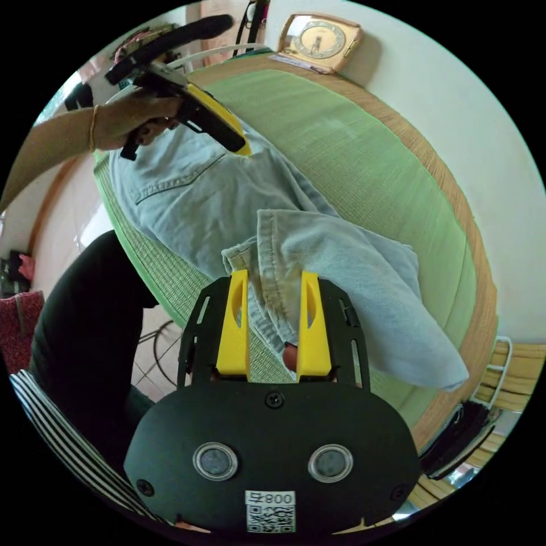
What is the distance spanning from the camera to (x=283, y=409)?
0.042m

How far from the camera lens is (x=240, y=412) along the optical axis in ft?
0.133
